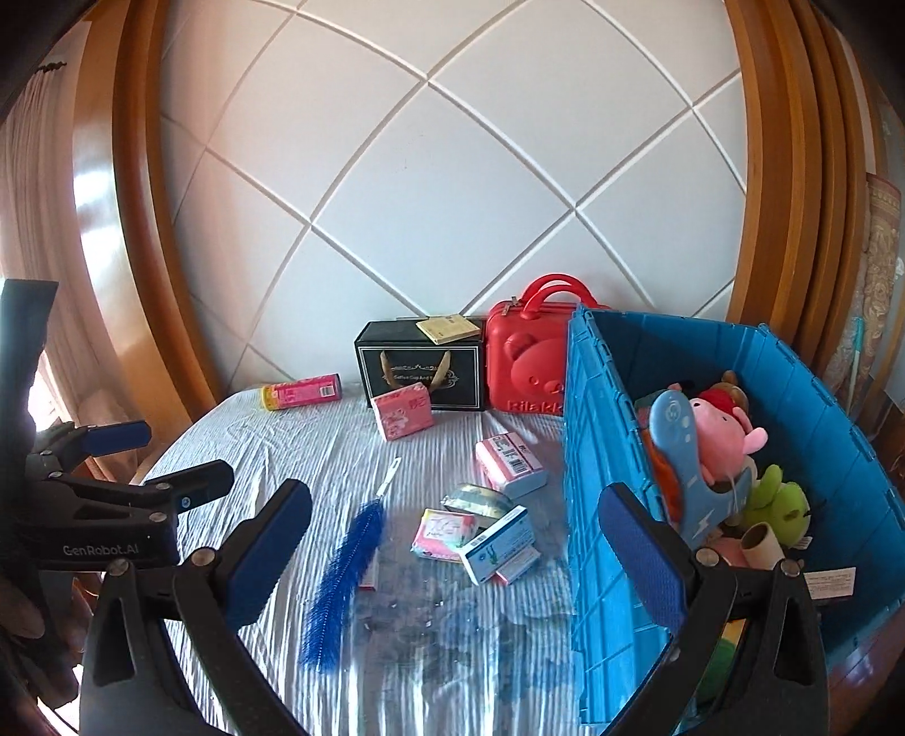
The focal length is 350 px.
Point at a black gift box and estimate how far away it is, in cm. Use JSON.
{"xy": [413, 359], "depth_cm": 73.2}
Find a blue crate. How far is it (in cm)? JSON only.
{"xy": [623, 356], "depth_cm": 55.0}
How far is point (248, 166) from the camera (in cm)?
61.6
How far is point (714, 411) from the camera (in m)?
0.313
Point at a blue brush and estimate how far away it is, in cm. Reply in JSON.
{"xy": [325, 619], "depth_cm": 37.8}
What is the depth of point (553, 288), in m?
0.629
